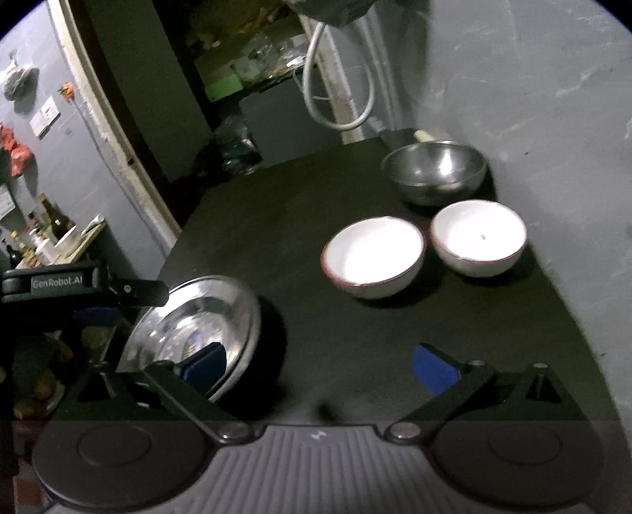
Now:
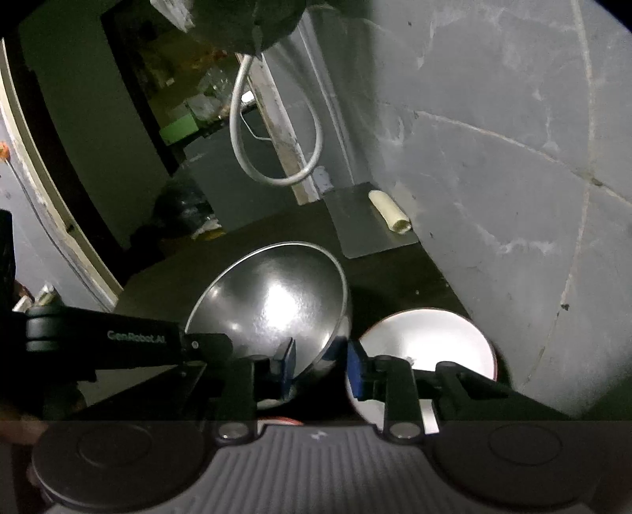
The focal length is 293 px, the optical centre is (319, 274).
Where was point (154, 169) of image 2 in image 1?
[197, 123]
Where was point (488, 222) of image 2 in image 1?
[488, 126]
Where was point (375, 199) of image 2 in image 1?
[420, 135]
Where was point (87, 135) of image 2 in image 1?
[135, 88]
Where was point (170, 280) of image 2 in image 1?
[254, 185]
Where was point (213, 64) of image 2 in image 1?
[258, 30]
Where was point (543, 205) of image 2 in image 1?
[507, 107]
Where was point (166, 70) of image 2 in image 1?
[212, 34]
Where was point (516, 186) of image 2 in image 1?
[497, 103]
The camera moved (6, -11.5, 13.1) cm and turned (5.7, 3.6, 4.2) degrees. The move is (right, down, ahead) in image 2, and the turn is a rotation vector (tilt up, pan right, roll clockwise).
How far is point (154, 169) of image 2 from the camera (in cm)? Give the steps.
In image 1: (197, 123)
Lens distortion: too large to triangulate
Depth ≈ 163.0 cm
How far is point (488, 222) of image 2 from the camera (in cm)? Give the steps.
In image 1: (488, 126)
Lens distortion: too large to triangulate
Depth ≈ 14.0 cm
